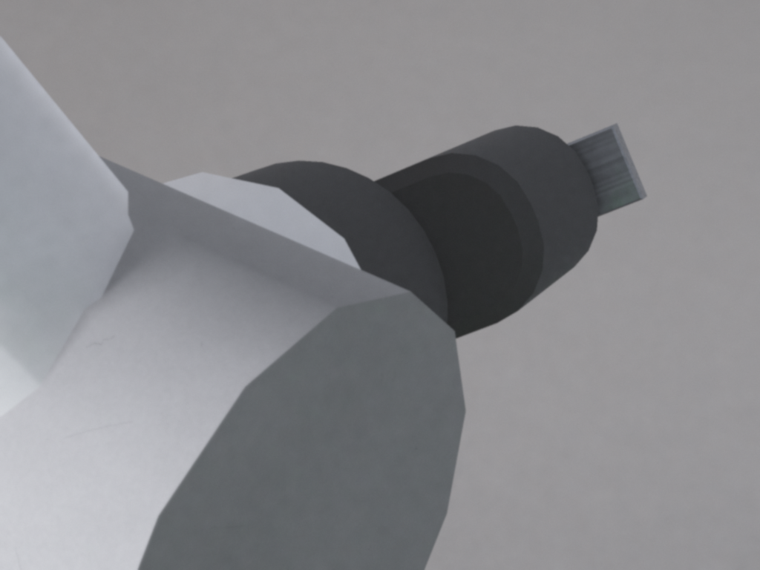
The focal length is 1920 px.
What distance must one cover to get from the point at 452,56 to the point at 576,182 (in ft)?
8.489

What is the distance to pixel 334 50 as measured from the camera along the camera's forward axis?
303.6cm

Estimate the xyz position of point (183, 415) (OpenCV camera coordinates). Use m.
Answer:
(-0.027, 0.018, 0.266)

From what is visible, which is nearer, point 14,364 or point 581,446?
point 14,364

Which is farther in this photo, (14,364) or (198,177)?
(198,177)

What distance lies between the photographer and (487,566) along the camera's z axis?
214.5 cm

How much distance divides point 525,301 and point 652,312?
2113mm

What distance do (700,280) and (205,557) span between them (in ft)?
7.682

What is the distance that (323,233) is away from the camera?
0.372 m

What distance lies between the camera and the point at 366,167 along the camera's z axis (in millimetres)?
2775

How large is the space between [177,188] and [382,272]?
0.051m

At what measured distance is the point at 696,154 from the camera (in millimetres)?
2816

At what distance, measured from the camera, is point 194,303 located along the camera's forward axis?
0.920ft

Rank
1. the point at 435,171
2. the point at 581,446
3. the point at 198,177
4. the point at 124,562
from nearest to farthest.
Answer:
the point at 124,562
the point at 198,177
the point at 435,171
the point at 581,446

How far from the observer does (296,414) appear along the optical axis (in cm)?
28.2

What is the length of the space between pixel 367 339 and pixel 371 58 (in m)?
2.752

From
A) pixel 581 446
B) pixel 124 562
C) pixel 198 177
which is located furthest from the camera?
pixel 581 446

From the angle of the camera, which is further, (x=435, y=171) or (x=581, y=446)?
(x=581, y=446)

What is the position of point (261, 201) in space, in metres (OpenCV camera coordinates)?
(-0.023, -0.016, 0.368)

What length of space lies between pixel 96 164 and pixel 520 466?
200.3 cm

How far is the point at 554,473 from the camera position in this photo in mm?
2267

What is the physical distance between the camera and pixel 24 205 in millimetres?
269

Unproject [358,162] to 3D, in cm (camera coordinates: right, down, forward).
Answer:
(-3.2, -17.8, 278.6)
